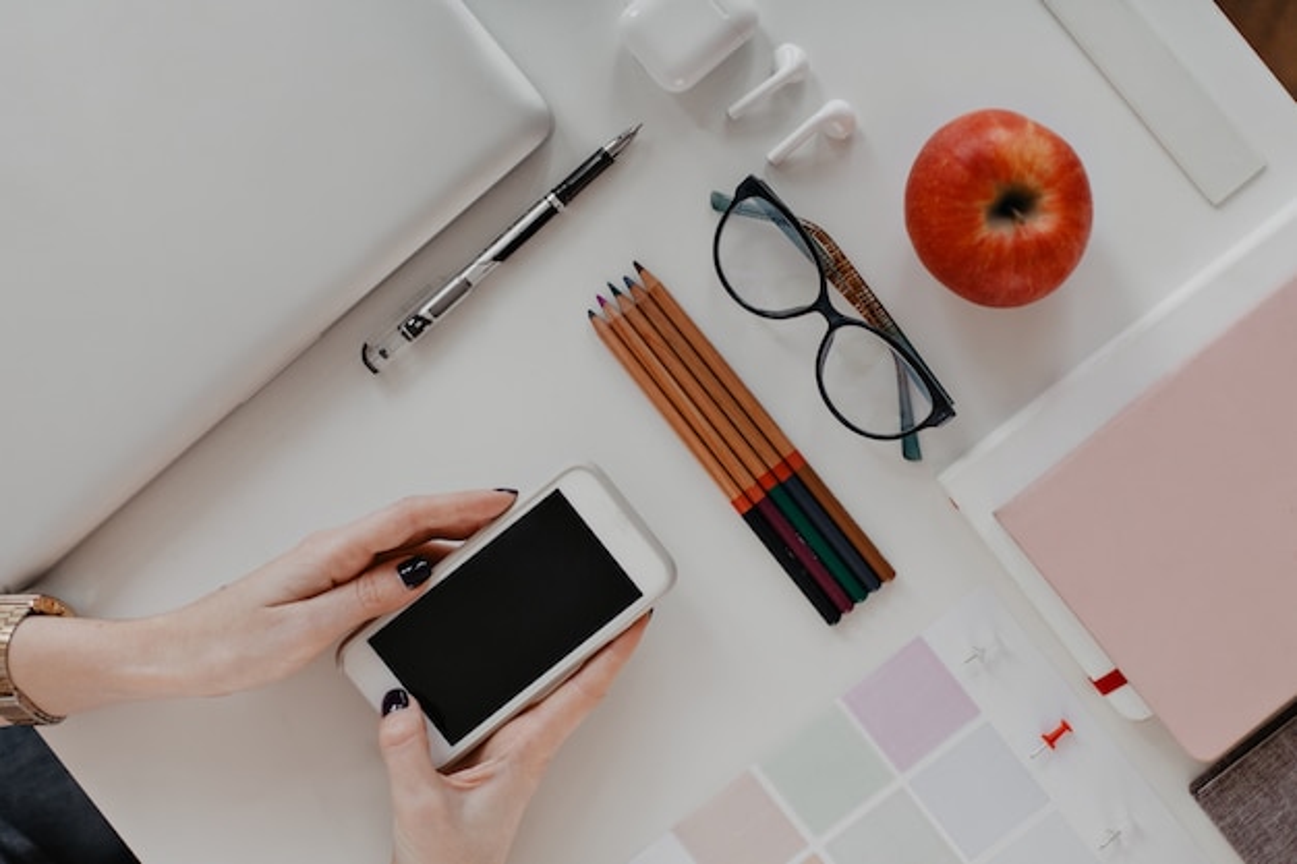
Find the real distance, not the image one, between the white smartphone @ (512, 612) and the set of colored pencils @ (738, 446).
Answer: About 11.8 cm.
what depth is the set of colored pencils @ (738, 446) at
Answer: About 78.3 cm.
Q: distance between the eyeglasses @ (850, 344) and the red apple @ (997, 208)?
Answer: About 8.9 cm.
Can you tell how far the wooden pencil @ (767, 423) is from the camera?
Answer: About 78.4 cm.
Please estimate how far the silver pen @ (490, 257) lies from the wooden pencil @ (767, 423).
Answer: About 13.7 cm.
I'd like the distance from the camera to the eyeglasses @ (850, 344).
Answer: About 78.7 cm.
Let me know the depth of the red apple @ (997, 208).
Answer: About 73.8 cm.
